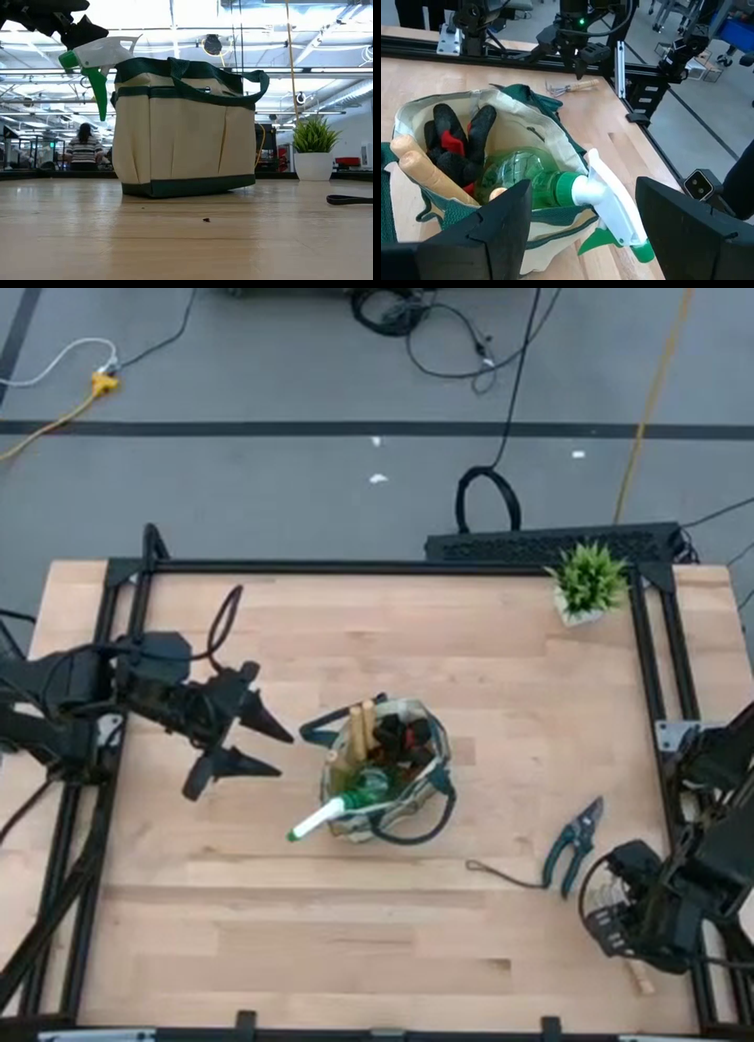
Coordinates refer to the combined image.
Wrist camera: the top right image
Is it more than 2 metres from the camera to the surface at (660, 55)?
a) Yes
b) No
a) Yes
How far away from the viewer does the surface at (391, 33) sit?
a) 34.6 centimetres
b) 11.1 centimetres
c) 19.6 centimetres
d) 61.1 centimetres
d) 61.1 centimetres
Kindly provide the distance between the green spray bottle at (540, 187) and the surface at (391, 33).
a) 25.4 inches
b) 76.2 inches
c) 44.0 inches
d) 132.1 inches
a) 25.4 inches
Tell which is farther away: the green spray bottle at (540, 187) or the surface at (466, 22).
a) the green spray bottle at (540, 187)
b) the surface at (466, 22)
b) the surface at (466, 22)
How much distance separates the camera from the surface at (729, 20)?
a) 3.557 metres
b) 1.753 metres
a) 3.557 metres
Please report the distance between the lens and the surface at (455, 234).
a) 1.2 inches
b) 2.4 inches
b) 2.4 inches
